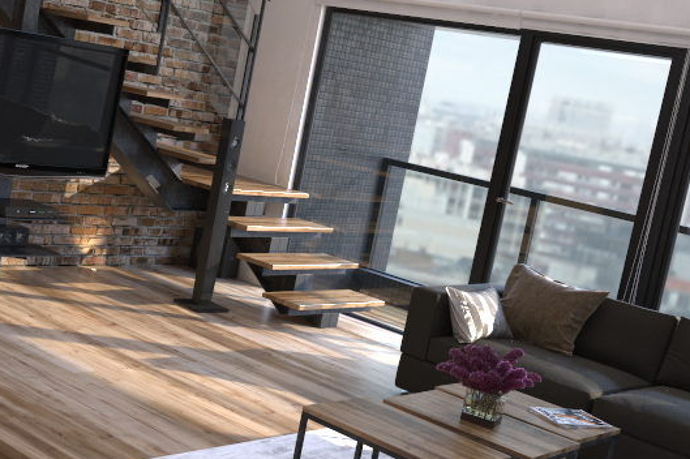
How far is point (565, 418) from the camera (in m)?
4.758
